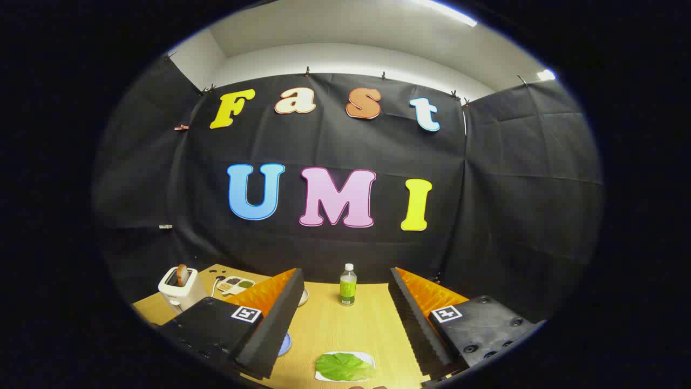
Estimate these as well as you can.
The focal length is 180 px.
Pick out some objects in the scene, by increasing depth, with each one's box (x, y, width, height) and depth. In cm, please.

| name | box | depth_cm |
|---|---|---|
| clear plastic bottle | [339, 264, 18, 42] | 57.3 |
| yellow letter | [210, 89, 45, 40] | 76.6 |
| blue letter | [227, 163, 58, 57] | 78.5 |
| yellow letter | [275, 88, 41, 26] | 81.3 |
| pink letter M | [299, 167, 77, 60] | 84.0 |
| black cloth | [175, 73, 290, 210] | 87.3 |
| yellow letter | [401, 179, 31, 52] | 88.8 |
| blue letter | [410, 97, 30, 34] | 89.9 |

